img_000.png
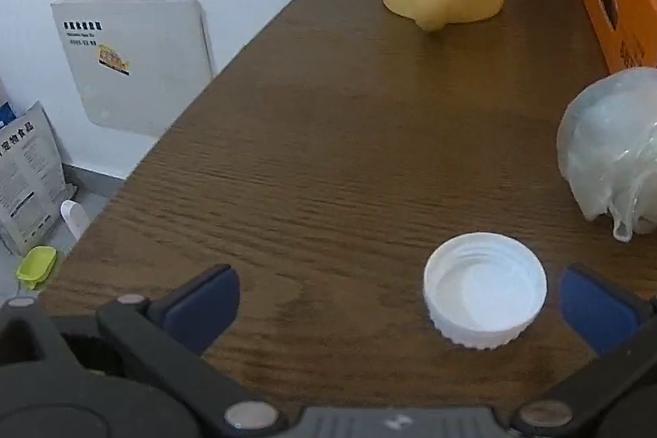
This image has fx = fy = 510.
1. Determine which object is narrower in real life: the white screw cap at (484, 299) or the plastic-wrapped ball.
the white screw cap
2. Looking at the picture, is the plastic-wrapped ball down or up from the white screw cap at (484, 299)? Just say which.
up
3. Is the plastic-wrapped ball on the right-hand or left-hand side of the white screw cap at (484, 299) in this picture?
right
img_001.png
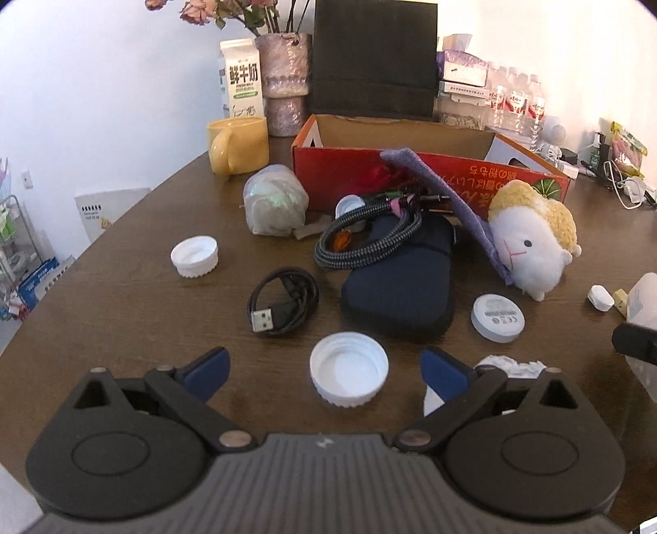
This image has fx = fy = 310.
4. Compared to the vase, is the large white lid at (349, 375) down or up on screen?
down
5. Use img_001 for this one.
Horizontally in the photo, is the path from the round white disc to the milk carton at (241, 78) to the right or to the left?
left
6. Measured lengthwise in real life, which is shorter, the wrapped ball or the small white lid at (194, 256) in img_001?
the small white lid
